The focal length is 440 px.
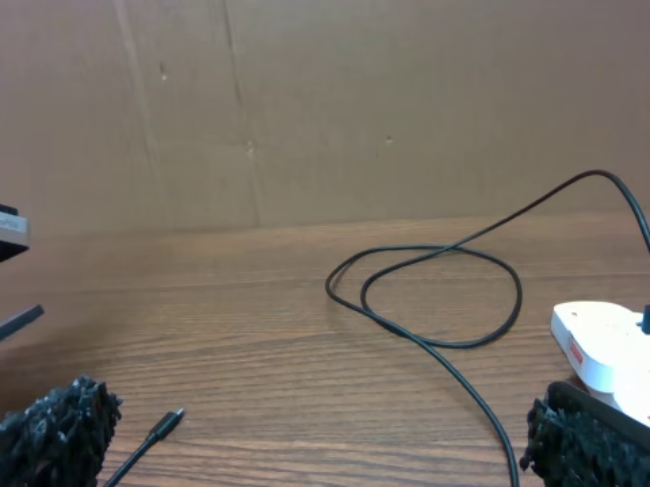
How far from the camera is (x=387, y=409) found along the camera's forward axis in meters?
0.324

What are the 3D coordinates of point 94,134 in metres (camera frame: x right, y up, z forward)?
(-0.329, 0.155, 0.625)

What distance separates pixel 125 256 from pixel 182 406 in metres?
0.329

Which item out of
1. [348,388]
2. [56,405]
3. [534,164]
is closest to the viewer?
[56,405]

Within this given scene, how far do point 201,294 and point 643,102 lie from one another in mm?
581

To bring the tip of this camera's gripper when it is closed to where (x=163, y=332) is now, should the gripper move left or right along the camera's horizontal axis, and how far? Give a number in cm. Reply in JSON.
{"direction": "left", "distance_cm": 16.2}

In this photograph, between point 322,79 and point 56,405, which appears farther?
point 322,79

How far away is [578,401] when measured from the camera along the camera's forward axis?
0.082 metres

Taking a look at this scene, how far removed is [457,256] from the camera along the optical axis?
20.24 inches

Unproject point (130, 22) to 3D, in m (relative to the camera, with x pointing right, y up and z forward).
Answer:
(-0.247, 0.282, 0.556)

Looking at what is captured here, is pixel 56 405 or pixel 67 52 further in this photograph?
pixel 67 52

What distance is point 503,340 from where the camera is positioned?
0.377 meters

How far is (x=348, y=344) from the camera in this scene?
1.297 feet

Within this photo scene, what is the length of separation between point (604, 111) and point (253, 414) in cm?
54.1

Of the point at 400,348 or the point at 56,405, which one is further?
the point at 400,348

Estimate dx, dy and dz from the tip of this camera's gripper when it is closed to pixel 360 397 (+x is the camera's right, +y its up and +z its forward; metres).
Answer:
(0.027, -0.084, 0.242)

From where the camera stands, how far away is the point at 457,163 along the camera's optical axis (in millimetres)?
587

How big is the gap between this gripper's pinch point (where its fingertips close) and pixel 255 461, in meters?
0.235

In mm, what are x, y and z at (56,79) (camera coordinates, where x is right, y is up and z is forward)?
(-367, 225, 598)

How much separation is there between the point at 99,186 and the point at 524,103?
60.7 cm

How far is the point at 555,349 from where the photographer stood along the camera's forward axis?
36.0 centimetres

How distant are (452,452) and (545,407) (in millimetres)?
220

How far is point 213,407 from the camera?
0.343 metres

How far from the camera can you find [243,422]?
1.070ft

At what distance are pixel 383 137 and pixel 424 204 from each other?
11.2 cm

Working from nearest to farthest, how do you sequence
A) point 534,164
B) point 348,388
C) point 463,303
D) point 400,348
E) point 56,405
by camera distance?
point 56,405 < point 348,388 < point 400,348 < point 463,303 < point 534,164

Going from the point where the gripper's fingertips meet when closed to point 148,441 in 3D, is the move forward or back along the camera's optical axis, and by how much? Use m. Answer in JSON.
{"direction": "forward", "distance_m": 0.220}
